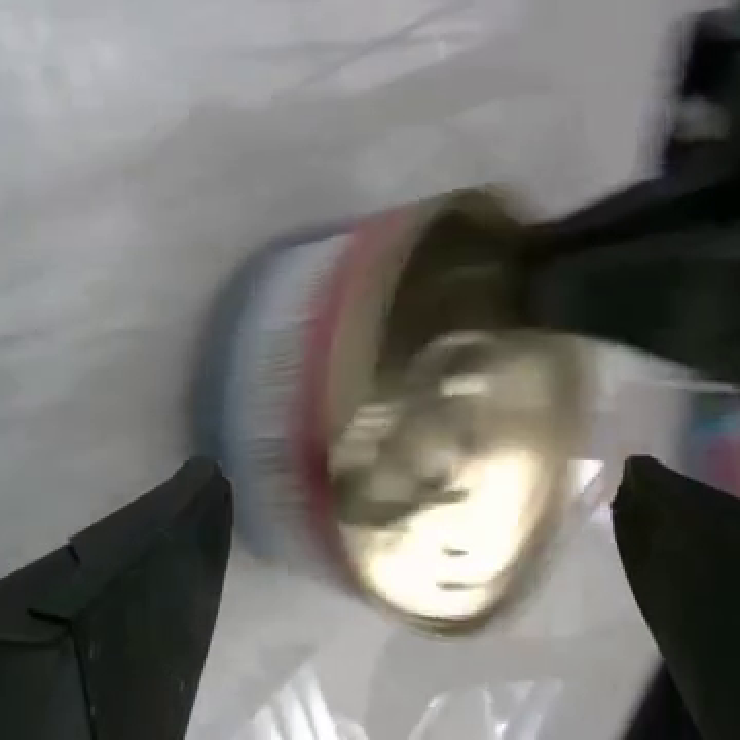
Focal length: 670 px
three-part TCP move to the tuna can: Left by 5 mm; up by 9 mm; forward by 7 mm.
